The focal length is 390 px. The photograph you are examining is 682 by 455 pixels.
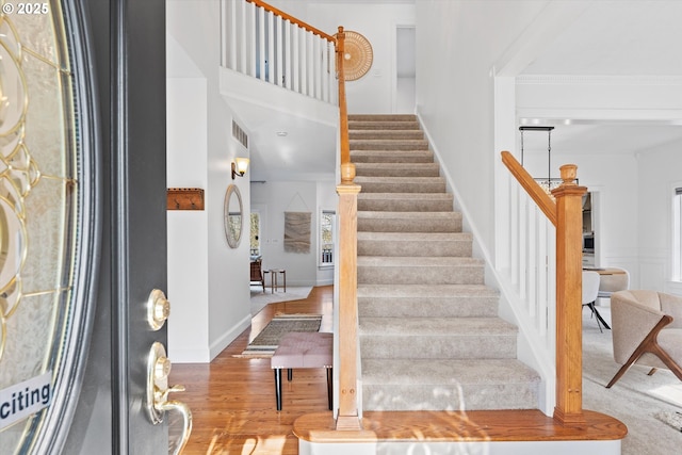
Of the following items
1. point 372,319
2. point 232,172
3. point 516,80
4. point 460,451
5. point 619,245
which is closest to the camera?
point 460,451

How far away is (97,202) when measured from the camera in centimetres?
48

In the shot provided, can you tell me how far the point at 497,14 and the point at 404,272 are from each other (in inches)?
78.1

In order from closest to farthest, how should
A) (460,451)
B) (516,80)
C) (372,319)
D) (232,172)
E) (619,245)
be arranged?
1. (460,451)
2. (372,319)
3. (516,80)
4. (232,172)
5. (619,245)

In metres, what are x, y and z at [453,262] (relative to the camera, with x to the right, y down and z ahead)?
(0.90, 0.28, 3.13)

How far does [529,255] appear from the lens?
2453 millimetres

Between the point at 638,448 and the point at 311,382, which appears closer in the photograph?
the point at 638,448

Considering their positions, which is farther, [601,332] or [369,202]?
[601,332]

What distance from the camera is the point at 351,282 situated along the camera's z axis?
2055 mm

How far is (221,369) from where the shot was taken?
3428 millimetres

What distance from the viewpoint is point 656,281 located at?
20.6 ft

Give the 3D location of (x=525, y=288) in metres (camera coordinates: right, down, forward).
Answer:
(1.28, 0.42, 2.70)

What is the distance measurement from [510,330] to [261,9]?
3.96 m

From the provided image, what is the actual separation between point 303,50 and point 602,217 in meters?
5.70

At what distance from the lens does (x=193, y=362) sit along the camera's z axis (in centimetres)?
358

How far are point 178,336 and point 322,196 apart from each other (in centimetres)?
634

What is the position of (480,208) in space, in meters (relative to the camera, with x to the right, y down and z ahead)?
(1.15, -0.16, 3.22)

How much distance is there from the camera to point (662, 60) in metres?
2.89

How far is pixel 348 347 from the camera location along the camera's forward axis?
79.5 inches

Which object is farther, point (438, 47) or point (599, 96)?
point (438, 47)

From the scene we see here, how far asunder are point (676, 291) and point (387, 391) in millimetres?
6123

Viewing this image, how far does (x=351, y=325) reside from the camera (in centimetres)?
204

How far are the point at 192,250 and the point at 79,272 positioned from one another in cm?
331
